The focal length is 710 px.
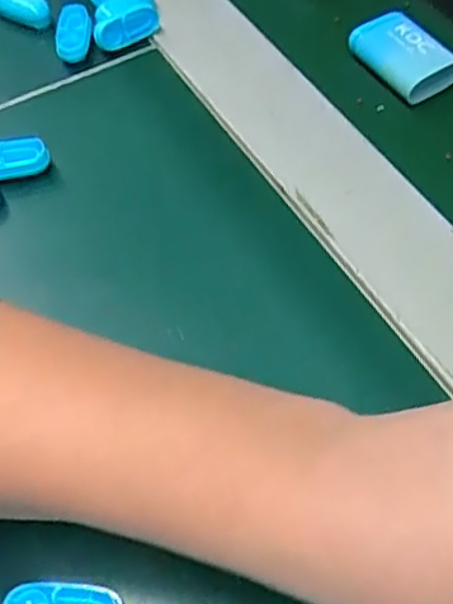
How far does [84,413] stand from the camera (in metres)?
0.179

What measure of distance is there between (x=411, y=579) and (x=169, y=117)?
23.8 centimetres

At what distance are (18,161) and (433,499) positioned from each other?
0.227 m

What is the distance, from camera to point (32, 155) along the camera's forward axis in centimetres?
30.7

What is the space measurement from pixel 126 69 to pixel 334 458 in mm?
247

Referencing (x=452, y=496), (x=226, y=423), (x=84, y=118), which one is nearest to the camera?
(x=452, y=496)

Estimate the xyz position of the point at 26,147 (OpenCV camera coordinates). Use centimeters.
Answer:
(-8.5, -6.6, 30.6)

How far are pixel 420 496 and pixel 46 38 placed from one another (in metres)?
0.299

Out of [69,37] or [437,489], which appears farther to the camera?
[69,37]

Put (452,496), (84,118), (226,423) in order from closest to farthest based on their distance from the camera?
(452,496) → (226,423) → (84,118)

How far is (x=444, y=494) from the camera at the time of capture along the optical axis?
0.498 ft

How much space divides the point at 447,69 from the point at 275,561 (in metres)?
0.261

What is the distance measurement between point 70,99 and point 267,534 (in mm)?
251

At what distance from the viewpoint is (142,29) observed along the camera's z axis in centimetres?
35.5

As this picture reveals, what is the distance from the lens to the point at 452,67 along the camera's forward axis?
0.336m

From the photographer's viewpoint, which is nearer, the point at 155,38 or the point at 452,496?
the point at 452,496

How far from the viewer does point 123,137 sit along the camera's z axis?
1.084 feet

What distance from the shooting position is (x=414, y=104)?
1.113 feet

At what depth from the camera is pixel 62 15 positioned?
349mm

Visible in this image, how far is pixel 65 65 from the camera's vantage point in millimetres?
349

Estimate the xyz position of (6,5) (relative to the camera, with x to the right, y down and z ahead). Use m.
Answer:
(-0.113, -0.153, 0.368)

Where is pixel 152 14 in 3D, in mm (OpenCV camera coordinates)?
(-37, -143, 353)
